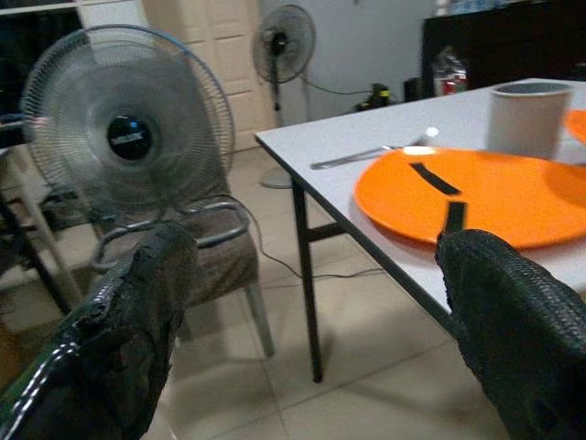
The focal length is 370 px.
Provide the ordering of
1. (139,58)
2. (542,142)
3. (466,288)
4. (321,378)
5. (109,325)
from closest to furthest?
(109,325) < (466,288) < (542,142) < (139,58) < (321,378)

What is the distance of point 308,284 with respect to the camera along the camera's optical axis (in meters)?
0.825

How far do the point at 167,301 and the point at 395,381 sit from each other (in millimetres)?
1005

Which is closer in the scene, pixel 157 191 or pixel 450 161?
pixel 450 161

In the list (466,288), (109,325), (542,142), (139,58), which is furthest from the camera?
(139,58)

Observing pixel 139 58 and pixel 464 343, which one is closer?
pixel 464 343

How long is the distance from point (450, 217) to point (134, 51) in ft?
2.389

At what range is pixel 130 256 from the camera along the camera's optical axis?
76mm

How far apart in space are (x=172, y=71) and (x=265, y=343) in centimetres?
73.7

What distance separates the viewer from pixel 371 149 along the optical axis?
1.970 ft

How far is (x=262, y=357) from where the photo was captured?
3.548 feet

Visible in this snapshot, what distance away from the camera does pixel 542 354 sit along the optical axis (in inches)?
2.42

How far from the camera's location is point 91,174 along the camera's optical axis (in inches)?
32.71

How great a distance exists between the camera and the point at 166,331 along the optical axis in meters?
0.077

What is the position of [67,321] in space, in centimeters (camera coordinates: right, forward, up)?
(-3.7, 6.2, -1.7)

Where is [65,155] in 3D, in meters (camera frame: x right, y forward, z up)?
(-0.493, 0.807, 0.132)

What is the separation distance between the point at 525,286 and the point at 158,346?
70 millimetres

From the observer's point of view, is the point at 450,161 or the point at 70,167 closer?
the point at 450,161

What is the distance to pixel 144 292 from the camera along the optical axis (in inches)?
2.74

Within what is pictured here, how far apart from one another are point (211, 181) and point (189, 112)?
0.163 m

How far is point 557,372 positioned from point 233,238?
886 mm

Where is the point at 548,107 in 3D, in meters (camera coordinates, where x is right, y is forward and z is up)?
(0.290, 0.420, 0.123)

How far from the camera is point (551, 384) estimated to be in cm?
6.1
